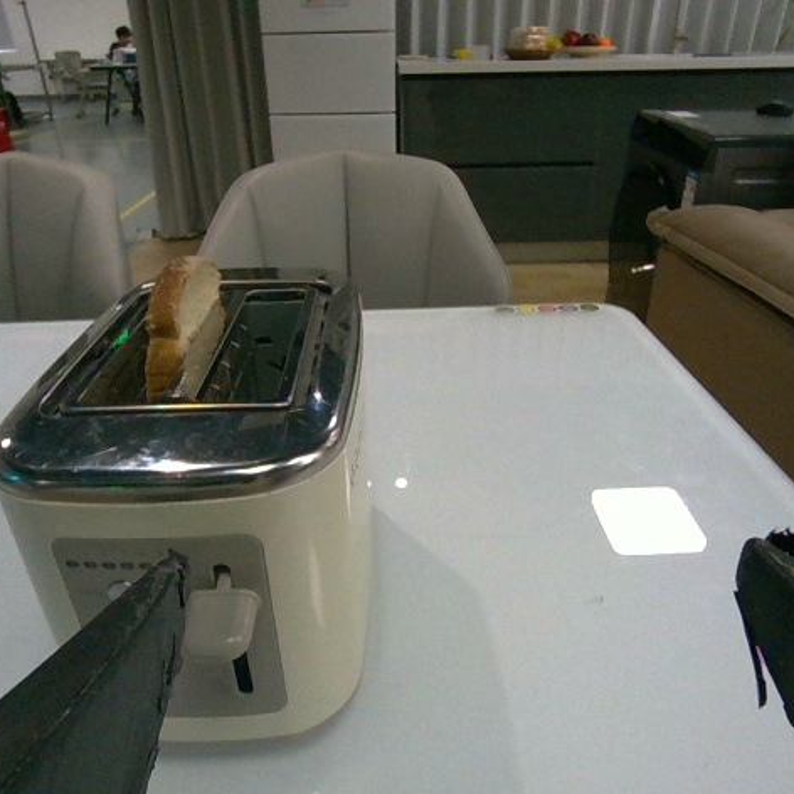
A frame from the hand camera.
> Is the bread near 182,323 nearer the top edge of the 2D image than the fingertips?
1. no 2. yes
2
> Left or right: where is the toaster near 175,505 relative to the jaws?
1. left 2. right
1
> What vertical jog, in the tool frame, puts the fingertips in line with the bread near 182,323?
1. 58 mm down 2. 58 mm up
1
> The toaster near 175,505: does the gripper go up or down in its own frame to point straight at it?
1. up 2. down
2
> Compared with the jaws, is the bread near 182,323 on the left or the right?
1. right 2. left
2
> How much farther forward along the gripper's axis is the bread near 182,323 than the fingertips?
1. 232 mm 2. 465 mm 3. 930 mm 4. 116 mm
1
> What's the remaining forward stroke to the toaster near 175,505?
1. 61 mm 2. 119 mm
2
